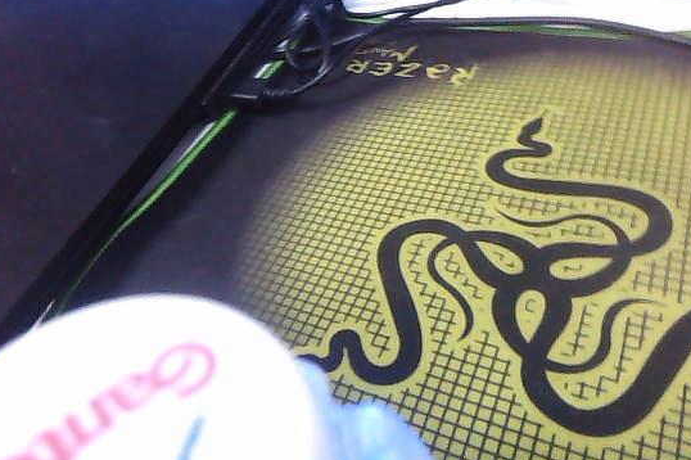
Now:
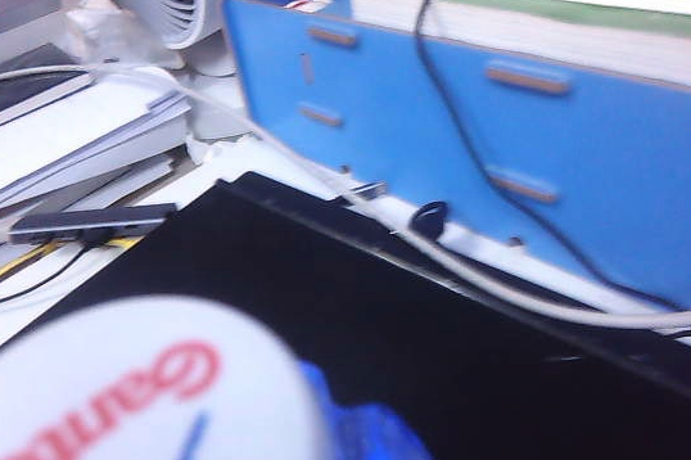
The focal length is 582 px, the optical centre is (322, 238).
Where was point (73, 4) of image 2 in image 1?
out of view
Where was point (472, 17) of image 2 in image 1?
out of view
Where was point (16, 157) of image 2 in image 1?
out of view
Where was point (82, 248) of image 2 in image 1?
out of view
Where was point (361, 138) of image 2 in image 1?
out of view
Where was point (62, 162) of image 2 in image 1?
out of view
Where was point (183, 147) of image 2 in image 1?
out of view
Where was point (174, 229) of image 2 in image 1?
out of view
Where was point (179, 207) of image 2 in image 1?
out of view
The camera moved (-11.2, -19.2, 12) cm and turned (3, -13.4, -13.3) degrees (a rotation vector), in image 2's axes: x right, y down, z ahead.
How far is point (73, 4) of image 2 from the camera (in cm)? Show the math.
Match in image 1: out of view, so can't triangulate
Depth ≈ 60.1 cm
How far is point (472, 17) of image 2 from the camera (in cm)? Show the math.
Match in image 1: out of view, so can't triangulate
Depth ≈ 30.2 cm
